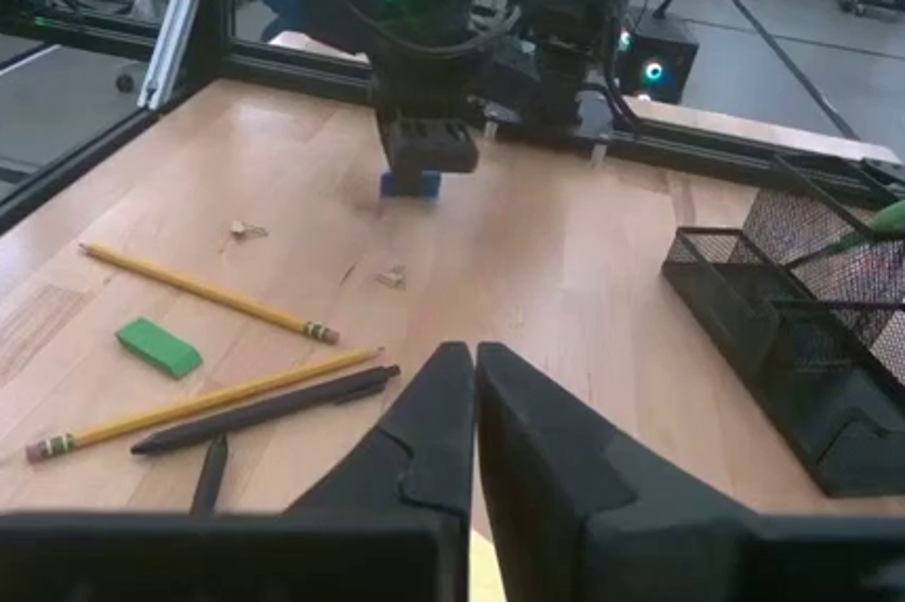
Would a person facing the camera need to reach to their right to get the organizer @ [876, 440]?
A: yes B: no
B

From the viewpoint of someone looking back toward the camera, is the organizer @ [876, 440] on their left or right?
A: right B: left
B

